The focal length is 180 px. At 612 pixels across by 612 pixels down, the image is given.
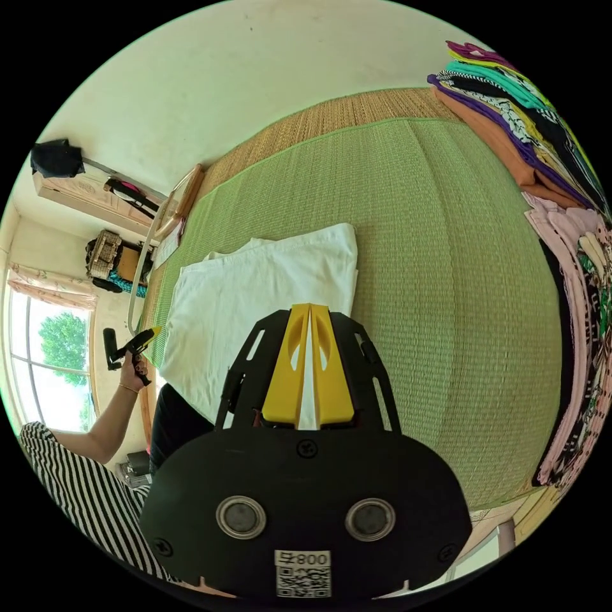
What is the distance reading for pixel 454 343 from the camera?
184 mm

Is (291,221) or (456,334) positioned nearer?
(456,334)

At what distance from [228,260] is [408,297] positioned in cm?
41.4

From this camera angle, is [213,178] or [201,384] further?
[213,178]

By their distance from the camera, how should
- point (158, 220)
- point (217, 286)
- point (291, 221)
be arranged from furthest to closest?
point (158, 220) → point (217, 286) → point (291, 221)

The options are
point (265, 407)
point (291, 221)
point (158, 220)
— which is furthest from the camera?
point (158, 220)

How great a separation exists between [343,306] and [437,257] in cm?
15.4

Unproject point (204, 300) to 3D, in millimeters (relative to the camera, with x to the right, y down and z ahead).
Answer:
(-293, -30, 453)

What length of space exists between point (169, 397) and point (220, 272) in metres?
0.47

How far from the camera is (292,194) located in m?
0.37

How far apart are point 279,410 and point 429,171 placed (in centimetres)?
39.3

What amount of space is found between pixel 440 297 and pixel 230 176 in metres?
0.78

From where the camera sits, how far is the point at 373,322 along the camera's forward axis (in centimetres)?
24.3

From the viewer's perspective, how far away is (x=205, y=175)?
69.7 cm

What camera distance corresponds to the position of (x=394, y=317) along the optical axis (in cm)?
23.1

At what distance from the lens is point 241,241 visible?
423 mm

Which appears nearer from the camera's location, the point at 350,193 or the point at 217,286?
the point at 350,193

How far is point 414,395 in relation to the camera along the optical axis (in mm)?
199

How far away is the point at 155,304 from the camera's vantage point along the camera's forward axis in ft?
2.34

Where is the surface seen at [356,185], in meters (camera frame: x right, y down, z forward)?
(0.088, -0.242, 0.290)

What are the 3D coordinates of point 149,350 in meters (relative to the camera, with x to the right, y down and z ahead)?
(-0.800, 0.193, 0.673)

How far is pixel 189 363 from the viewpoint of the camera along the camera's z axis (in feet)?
1.47

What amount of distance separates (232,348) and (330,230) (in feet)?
1.01
